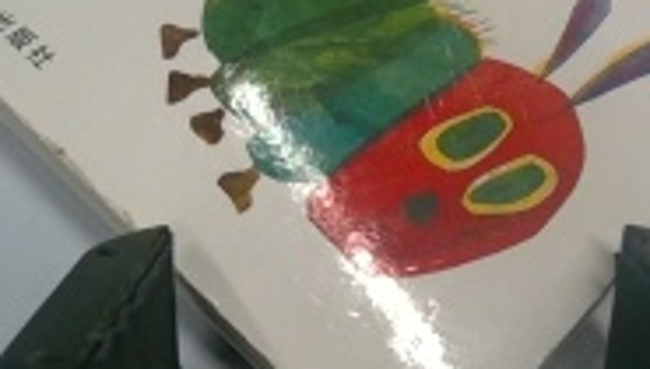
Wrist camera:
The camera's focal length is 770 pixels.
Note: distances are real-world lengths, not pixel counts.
Q: How much distance lies between the spot at pixel (43, 360) and the spot at pixel (514, 72), point to point? Answer in a sentence.
A: The Euclidean distance from the spot at pixel (43, 360) to the spot at pixel (514, 72) measures 7.6 cm.
Q: I need to know: is the spot at pixel (43, 360) nearer the camera than the spot at pixel (497, 216) is? (Y/N)
A: Y
Q: how far away is the spot at pixel (367, 15) from the camera in this shot
Answer in a sentence.
A: The spot at pixel (367, 15) lies at roughly 11.8 cm from the camera.
Q: Camera-to-spot at pixel (514, 72) range? Answer in a sentence.
A: Looking through the camera, the spot at pixel (514, 72) is about 11.0 cm away.
Q: Distance, the spot at pixel (367, 15) to the spot at pixel (497, 216)? Answer in a sentence.
A: From the spot at pixel (367, 15) to the spot at pixel (497, 216) it is 3.9 cm.
Q: depth of the spot at pixel (398, 50)
Answer in a sentence.
A: The z-distance from the camera to the spot at pixel (398, 50) is 11.3 cm.
